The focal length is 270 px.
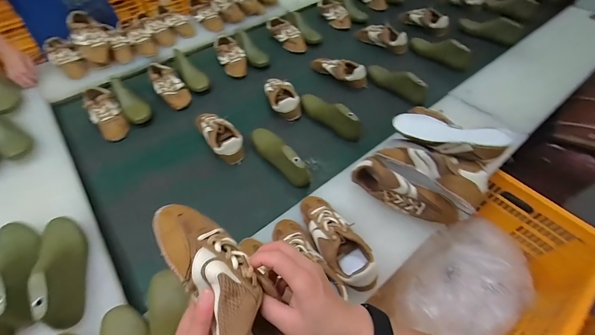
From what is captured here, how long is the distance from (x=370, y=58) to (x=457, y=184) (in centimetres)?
82.3

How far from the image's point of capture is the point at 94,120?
2.738 ft

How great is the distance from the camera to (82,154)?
804 mm

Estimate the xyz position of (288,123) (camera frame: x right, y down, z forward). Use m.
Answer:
(-0.030, -0.141, 0.876)

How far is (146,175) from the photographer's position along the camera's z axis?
773mm

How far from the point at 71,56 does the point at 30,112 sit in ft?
0.851

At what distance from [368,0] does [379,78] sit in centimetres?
64.4

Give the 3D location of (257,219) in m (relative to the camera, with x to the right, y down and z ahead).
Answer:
(-0.100, 0.132, 0.688)

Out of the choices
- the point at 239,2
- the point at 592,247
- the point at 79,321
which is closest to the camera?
the point at 79,321

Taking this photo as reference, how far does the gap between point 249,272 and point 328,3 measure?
1343 mm

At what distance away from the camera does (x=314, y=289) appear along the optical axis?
267mm

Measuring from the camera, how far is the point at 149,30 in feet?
3.547

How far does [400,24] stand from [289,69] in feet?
2.028

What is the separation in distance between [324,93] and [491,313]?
0.850 metres

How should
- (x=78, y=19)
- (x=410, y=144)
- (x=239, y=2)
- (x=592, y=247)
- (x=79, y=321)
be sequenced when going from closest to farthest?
(x=79, y=321) < (x=410, y=144) < (x=592, y=247) < (x=78, y=19) < (x=239, y=2)

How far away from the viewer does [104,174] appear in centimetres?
76.2

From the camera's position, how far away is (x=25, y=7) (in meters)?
1.020

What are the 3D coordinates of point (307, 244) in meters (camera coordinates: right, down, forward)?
(0.019, 0.148, 0.527)

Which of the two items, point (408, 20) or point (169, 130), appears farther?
point (408, 20)

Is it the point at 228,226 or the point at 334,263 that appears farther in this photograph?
the point at 228,226

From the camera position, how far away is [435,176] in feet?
1.726

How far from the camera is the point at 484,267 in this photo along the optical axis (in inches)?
30.06
